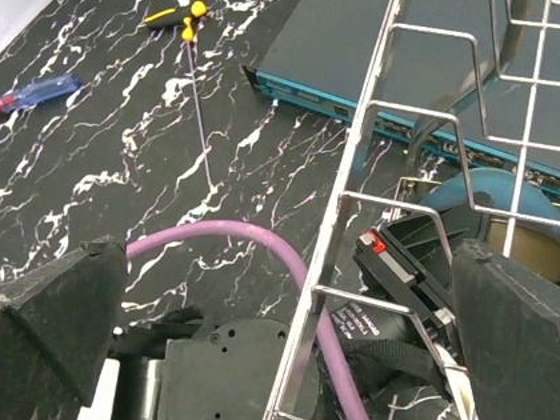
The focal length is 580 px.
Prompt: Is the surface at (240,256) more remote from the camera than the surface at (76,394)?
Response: yes

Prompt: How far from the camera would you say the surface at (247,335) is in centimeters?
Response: ~25.6 cm

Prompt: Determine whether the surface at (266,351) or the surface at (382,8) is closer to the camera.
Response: the surface at (266,351)

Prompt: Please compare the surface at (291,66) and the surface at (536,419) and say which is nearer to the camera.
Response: the surface at (536,419)

